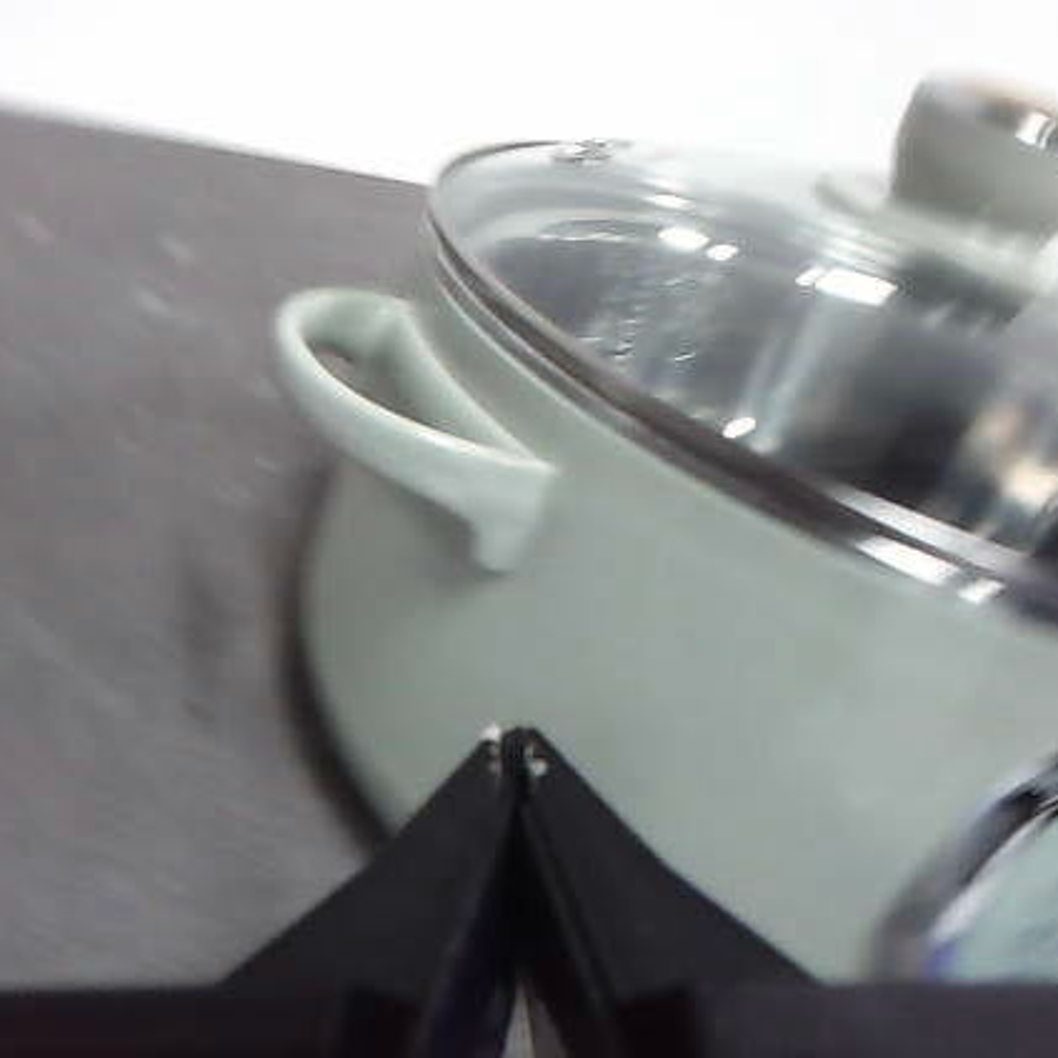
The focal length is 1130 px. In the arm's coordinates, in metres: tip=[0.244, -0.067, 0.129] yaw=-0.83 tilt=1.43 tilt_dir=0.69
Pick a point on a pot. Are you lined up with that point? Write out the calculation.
Pot: at (696, 664)
Spot straight below the gripper: below the image
Offset right in the image ≈ 0.039 m
Offset up in the image ≈ 0.059 m
Image right, in the arm's axes = (cos(yaw), sin(yaw)) = (cos(-0.83), sin(-0.83)) = (0.675, -0.738)
Image up, in the arm's axes = (-sin(yaw), cos(yaw)) = (0.738, 0.675)
Move = offset right × image right + offset up × image up = 0.039 × (0.675, -0.738) + 0.059 × (0.738, 0.675) = (0.070, 0.011) m
New position = tip + move = (0.244, -0.067) + (0.070, 0.011) = (0.314, -0.056) m
Distance to move = √(0.070² + 0.011²) = 0.071 m
Lined up (within 0.02 m)? 0.071 ≥ 0.02, so no
